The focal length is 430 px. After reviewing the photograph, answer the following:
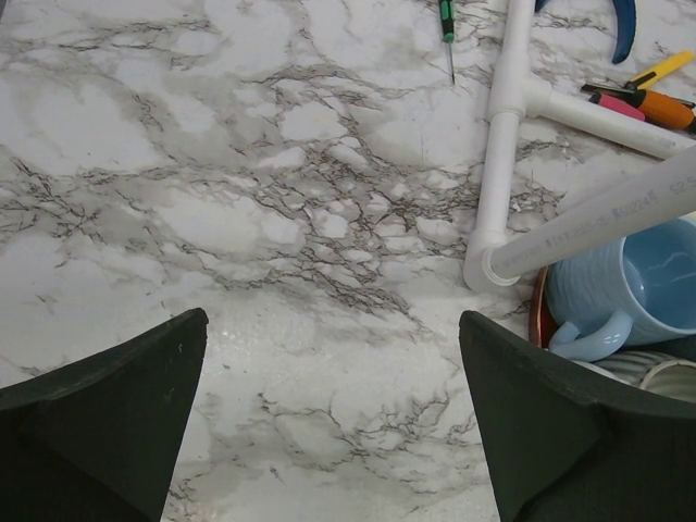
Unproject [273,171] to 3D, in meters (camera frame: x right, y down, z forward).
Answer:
(-0.066, -0.081, 0.362)

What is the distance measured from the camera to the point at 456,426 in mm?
335

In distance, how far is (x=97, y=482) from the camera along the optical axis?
8.6 centimetres

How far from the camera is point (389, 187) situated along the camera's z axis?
0.377 m

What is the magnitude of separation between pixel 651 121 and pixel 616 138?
58 millimetres

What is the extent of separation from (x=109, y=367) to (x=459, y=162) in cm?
35.9

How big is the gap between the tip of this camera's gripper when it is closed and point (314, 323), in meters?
0.191

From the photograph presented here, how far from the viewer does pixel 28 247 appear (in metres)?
0.314

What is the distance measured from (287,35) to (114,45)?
0.151 m

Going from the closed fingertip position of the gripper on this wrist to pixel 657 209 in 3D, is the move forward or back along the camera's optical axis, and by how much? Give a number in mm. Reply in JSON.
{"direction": "forward", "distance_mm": 35}

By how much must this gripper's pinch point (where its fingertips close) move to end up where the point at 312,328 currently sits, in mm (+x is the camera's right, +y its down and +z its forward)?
(-24, 30, 186)

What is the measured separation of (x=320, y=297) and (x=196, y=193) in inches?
5.20

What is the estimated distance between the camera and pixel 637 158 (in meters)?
0.432

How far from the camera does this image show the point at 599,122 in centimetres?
40.4

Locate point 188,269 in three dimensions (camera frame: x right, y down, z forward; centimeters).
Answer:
(-12.7, 0.2, 33.0)

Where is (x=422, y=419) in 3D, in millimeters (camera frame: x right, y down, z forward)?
(55, 120, 332)

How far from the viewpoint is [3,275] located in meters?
0.307

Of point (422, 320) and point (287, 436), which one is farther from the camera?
point (422, 320)

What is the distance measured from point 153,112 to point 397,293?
25.5 cm

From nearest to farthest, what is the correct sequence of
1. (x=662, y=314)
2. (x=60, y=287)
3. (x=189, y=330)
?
1. (x=189, y=330)
2. (x=60, y=287)
3. (x=662, y=314)

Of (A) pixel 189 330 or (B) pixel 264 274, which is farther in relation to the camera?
(B) pixel 264 274

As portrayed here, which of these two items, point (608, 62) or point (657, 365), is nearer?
point (657, 365)

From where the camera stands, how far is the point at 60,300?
0.309 meters

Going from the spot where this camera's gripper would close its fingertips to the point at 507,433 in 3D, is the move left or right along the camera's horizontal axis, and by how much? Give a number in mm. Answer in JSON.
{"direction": "right", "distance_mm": 45}

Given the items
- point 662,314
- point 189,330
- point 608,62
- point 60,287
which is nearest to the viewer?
point 189,330

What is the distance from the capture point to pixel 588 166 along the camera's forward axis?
42.0 cm

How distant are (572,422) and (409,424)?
27.3cm
